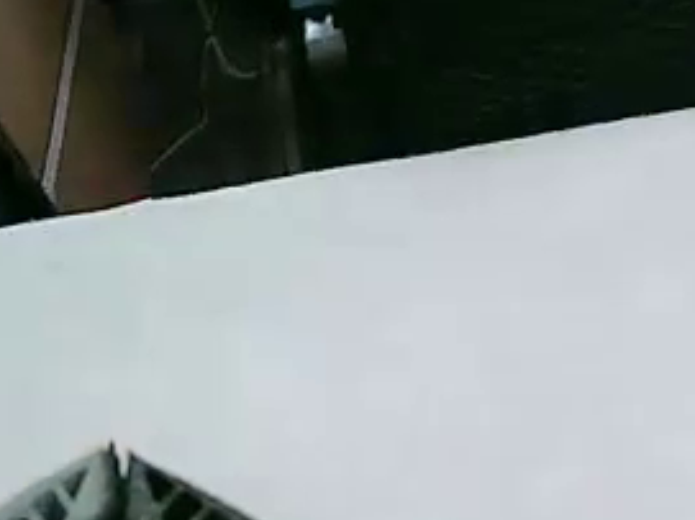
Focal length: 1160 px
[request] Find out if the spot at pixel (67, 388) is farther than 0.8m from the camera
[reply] nope
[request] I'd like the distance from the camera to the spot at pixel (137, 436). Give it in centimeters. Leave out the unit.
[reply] 50.9
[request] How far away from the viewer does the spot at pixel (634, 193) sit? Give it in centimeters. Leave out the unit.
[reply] 53.8
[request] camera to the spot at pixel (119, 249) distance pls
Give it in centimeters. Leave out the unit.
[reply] 59.0
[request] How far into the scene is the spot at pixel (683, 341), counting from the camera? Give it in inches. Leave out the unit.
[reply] 19.0
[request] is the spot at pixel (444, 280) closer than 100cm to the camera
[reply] yep
